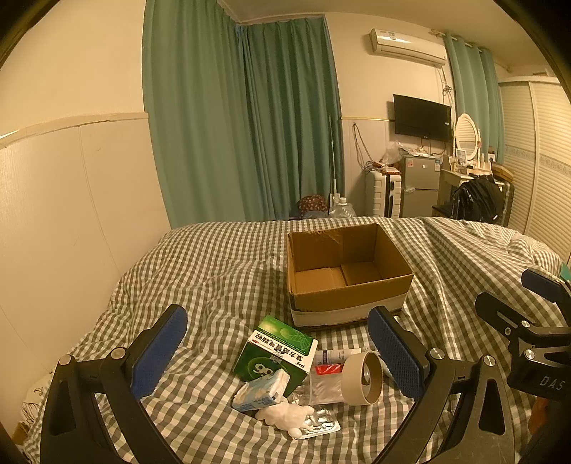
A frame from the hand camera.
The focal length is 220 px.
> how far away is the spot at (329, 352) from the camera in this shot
Roughly 0.322 m.
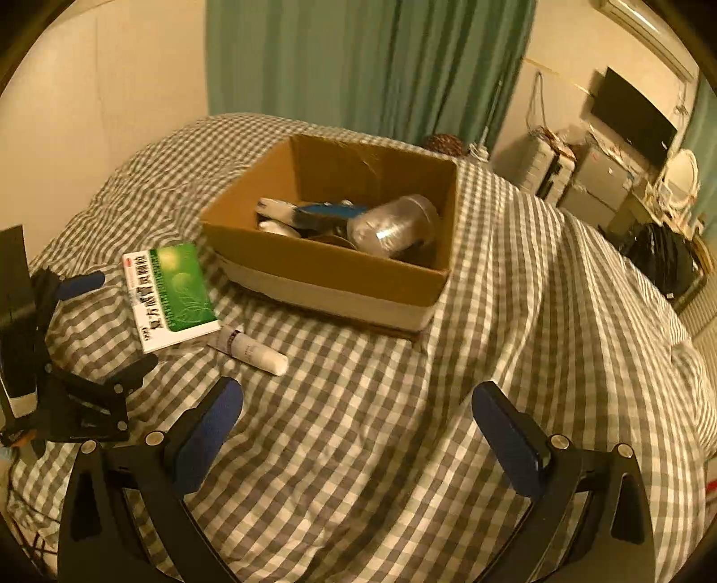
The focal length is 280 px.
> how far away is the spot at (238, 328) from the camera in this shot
Roughly 0.270 m.
